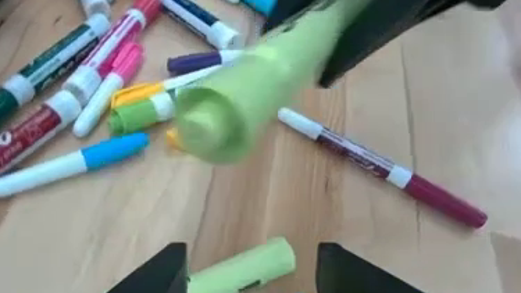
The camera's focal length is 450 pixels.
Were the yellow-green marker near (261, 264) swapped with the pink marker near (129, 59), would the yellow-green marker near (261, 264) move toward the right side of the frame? no
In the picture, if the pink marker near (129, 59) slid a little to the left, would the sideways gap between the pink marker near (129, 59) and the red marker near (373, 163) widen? yes
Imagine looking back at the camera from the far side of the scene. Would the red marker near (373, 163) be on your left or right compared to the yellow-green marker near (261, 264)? left
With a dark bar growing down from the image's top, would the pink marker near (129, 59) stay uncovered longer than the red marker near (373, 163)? no
